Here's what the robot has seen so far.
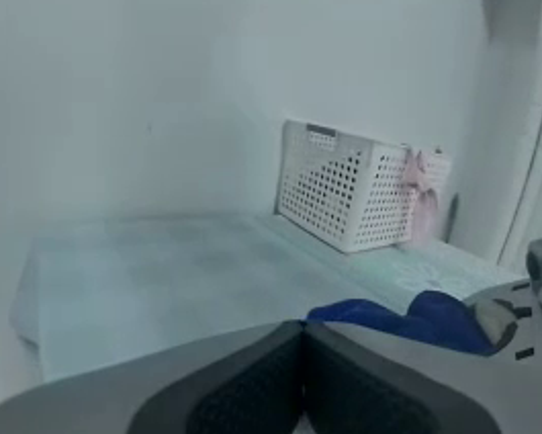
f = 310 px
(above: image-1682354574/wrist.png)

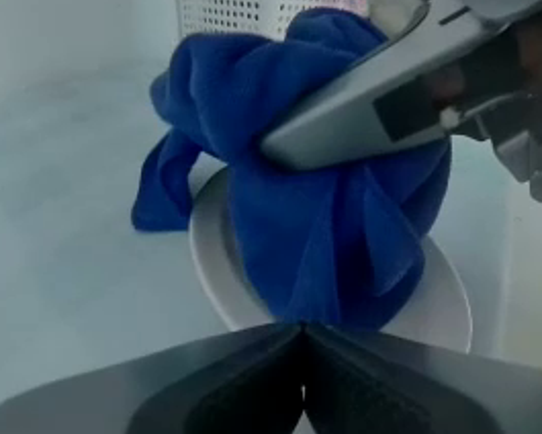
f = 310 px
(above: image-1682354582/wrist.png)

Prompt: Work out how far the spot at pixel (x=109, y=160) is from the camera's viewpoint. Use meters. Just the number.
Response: 0.249

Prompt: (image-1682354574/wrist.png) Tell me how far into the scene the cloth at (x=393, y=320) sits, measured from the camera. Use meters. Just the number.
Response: 0.185

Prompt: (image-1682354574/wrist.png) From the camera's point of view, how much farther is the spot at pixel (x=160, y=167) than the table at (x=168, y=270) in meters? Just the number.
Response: 0.121

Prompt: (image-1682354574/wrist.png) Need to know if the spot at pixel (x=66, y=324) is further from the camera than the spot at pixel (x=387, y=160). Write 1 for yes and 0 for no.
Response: 0

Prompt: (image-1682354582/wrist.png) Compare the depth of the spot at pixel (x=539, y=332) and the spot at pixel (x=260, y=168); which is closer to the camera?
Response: spot at pixel (x=260, y=168)

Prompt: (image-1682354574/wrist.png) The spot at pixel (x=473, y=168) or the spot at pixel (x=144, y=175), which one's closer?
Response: spot at pixel (x=144, y=175)

